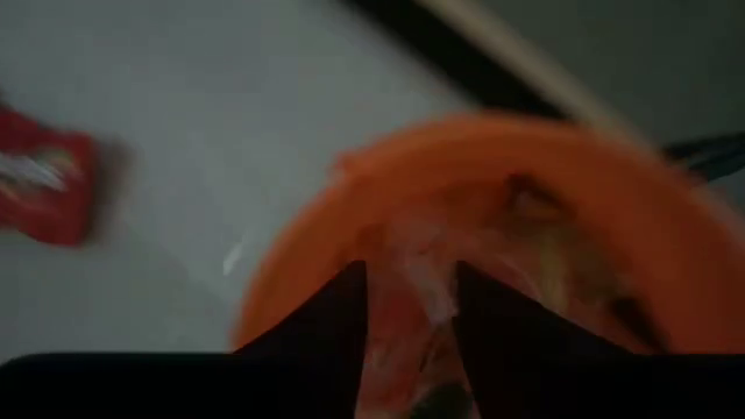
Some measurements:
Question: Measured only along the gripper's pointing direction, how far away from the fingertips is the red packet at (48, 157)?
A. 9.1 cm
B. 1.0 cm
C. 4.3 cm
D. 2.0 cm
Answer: A

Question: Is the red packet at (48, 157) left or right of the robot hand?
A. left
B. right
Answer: A

